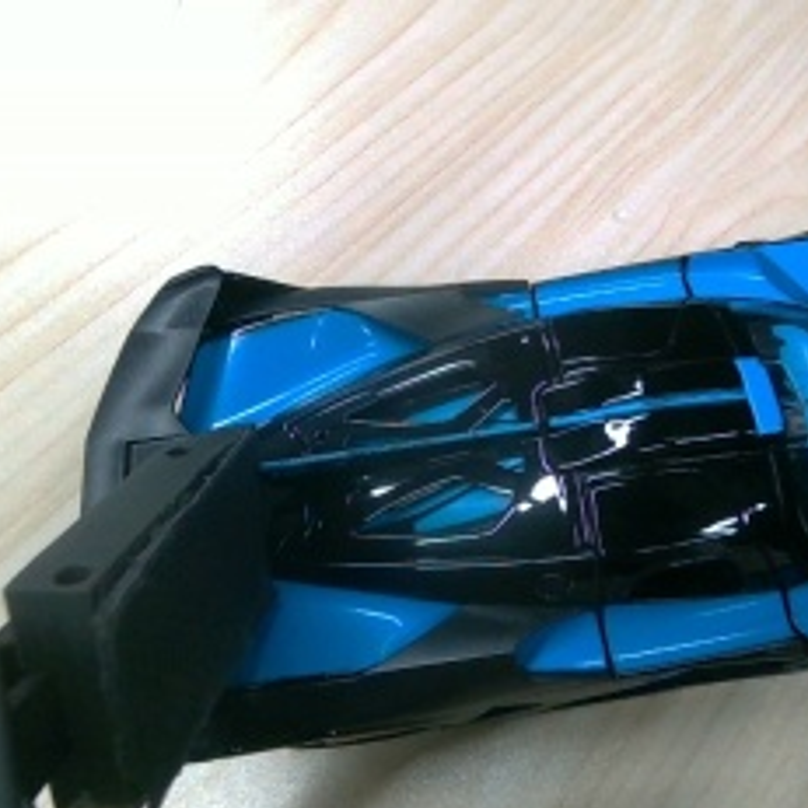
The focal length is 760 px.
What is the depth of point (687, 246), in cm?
15.5
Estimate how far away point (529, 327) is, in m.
0.102
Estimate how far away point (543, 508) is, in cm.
9.0
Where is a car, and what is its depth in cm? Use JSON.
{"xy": [557, 449], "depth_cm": 9.3}
